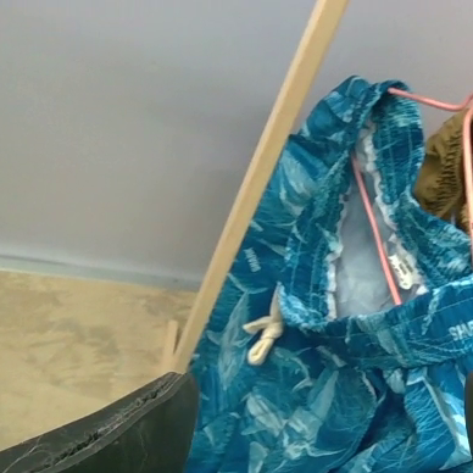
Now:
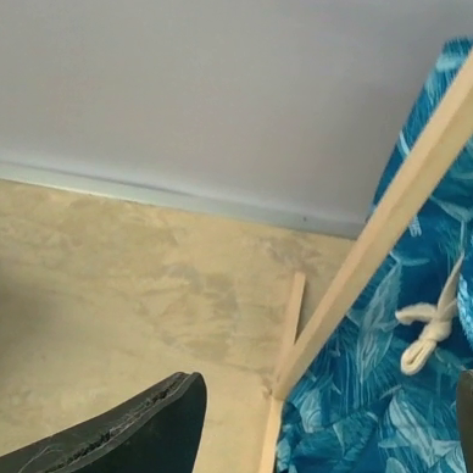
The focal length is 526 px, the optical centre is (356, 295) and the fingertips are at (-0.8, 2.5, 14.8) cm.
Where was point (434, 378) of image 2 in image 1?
[277, 371]
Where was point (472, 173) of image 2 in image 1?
[290, 222]
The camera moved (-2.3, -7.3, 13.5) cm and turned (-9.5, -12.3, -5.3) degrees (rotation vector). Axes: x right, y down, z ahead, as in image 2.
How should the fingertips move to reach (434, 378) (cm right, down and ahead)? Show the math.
In image 1: (277, 371)
Lens distortion: small
Corrected for the turn = (277, 371) rotated by (9.5, 12.3, 5.3) degrees = (388, 280)
Parallax in y = 280 - 378 = -98 px
Pixels from centre = 280 - 295 = -15 px
Depth = (focal length * move down - pixels from centre * move ahead) / parallax = (526 * (-7.3) - (-15) * 13.5) / (-98) = (-3839.8 - (-202.5)) / (-98) = -3637.3 / (-98) = 37.1 cm
Right of the camera = (x - centre x) * depth / focal length = (434 - 356) * 37.1 / 526 = 5.5 cm
Down from the camera = (y - centre y) * depth / focal length = (378 - 295) * 37.1 / 526 = 5.9 cm
From the fingertips = (right, down, depth) - fingertips = (5.5, 5.9, 37.1) - (-0.8, 2.5, 14.8) = (6.3, 3.4, 22.3) cm
Would closing now pinch that exact spot? no
